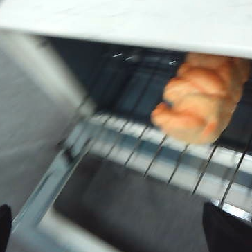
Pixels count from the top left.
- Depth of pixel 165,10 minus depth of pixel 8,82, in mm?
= -370
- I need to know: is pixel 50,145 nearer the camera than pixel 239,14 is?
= Nope
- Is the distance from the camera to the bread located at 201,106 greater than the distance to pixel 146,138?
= Nope
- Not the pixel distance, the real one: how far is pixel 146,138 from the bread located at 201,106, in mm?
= 112
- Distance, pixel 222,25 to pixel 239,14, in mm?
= 9
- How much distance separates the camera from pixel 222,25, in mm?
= 164
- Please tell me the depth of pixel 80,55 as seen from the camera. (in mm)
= 341
